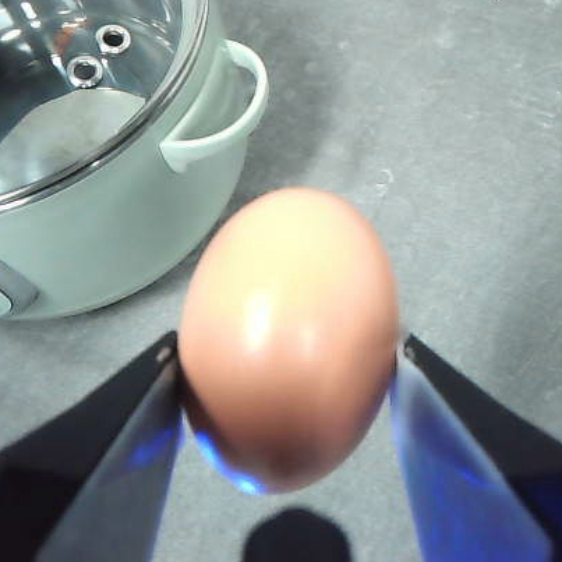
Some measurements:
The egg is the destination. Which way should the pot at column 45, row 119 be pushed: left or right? right
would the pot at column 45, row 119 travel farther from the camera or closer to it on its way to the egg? closer
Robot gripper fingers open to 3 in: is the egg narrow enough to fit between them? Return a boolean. true
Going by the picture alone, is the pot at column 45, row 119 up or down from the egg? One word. up
